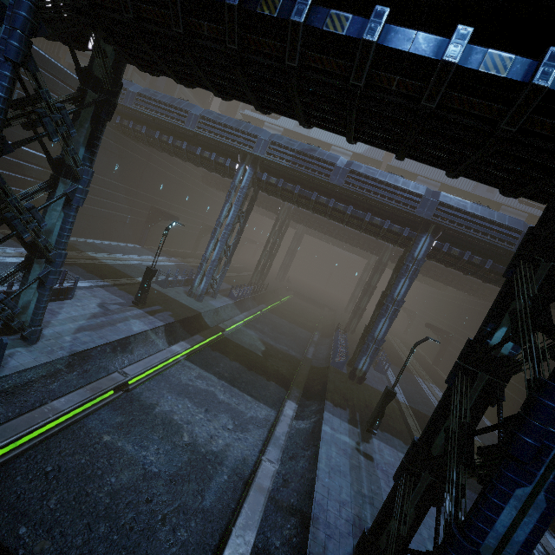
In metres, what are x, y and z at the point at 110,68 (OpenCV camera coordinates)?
(-5.16, -6.45, 8.59)

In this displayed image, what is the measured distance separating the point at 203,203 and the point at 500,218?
118 ft

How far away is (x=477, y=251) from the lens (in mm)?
17609

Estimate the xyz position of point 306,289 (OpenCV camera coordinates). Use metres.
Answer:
(6.13, 2.47, 58.56)

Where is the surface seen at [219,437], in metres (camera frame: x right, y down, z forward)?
(-2.31, 6.42, 11.13)

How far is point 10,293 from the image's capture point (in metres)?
11.5

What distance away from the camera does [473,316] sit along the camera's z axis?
3434 centimetres

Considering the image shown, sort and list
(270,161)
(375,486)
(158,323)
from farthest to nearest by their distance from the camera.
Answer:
1. (270,161)
2. (158,323)
3. (375,486)

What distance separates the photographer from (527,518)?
4398mm

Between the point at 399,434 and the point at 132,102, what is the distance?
29899 mm

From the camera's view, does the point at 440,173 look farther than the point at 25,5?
Yes

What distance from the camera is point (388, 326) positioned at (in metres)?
19.0

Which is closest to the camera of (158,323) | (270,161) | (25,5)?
(25,5)

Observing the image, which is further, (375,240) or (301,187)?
(375,240)

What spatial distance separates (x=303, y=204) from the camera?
815 inches

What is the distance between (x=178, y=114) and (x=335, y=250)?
60.6 metres

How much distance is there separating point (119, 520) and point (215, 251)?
658 inches

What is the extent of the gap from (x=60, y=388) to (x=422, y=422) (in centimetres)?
1970

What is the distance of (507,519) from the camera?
4.46 m

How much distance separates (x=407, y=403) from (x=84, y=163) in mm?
23026

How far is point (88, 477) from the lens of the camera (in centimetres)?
775

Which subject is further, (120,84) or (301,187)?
(301,187)

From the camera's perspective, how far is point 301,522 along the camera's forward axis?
8.28 metres
